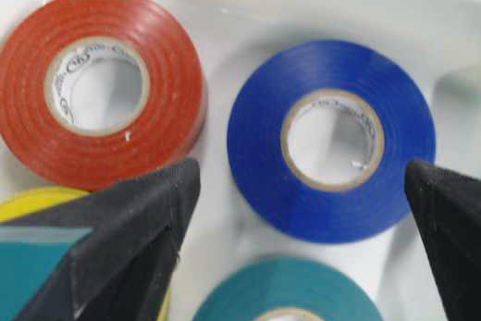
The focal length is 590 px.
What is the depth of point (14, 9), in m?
0.231
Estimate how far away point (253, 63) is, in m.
0.233
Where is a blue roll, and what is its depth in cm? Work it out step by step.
Position in the image: (254, 149)
Edges: (282, 232), (374, 49)
Size in pixels = sqrt((374 - 282)^2 + (232 - 49)^2) = 205 px
True size ≈ 7.5 cm
Depth = focal length * true size / size in pixels = 590 * 7.5 / 205 = 21.6 cm
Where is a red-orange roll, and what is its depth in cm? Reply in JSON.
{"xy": [167, 108], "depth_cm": 20.3}
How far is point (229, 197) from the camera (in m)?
0.223
